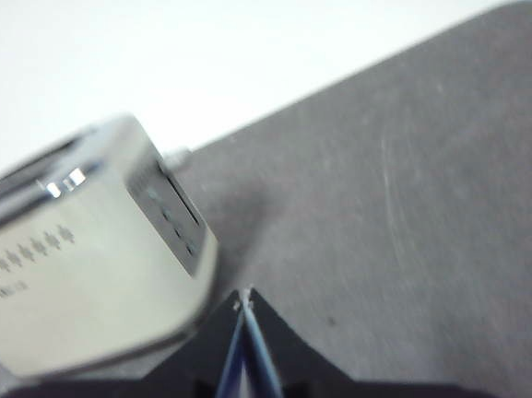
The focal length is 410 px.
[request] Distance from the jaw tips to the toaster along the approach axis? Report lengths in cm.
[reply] 19.7
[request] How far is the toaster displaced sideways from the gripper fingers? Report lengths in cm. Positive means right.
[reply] -13.2
